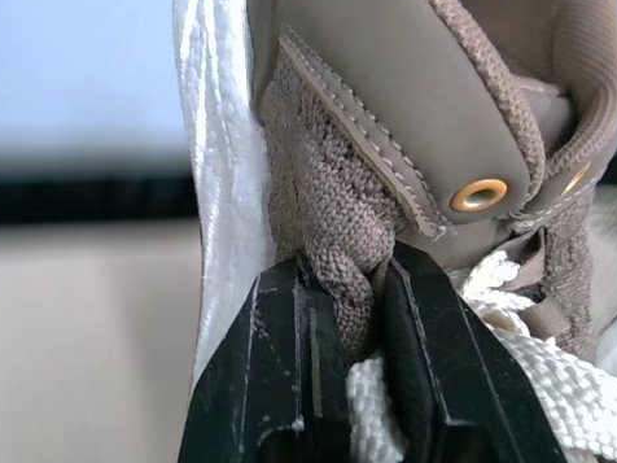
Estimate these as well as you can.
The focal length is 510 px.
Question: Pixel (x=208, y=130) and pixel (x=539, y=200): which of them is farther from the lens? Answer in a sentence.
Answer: When pixel (x=208, y=130) and pixel (x=539, y=200) are compared by camera distance, the farther is pixel (x=208, y=130).

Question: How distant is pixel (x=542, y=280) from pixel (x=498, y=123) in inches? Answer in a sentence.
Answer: The Euclidean distance from pixel (x=498, y=123) to pixel (x=542, y=280) measures 1.7 in.

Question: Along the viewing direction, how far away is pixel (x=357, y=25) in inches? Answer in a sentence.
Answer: The distance between the lens and pixel (x=357, y=25) is 2.8 in.

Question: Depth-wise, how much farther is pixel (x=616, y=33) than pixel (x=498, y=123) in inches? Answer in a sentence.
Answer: The distance from the camera to pixel (x=616, y=33) exceeds that to pixel (x=498, y=123) by 0.9 in.

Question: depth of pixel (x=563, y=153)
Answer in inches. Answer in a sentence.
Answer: Pixel (x=563, y=153) lies at roughly 3.3 in from the camera.

